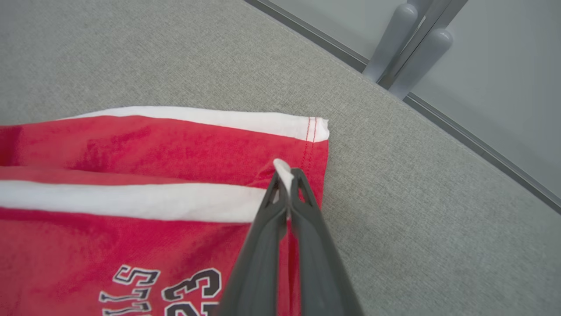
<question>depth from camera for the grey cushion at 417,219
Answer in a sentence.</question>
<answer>The grey cushion at 417,219 sits about 15.9 cm away.</answer>
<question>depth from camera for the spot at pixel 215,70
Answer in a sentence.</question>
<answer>The spot at pixel 215,70 sits about 19.4 cm away.</answer>
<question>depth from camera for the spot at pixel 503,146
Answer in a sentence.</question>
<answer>The spot at pixel 503,146 sits about 35.0 cm away.</answer>
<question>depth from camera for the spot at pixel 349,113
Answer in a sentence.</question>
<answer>The spot at pixel 349,113 sits about 18.6 cm away.</answer>
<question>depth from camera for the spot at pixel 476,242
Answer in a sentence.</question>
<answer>The spot at pixel 476,242 sits about 15.5 cm away.</answer>
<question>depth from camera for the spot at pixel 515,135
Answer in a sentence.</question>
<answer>The spot at pixel 515,135 sits about 34.2 cm away.</answer>
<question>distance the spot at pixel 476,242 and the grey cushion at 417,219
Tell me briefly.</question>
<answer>Just about 4.8 cm.</answer>
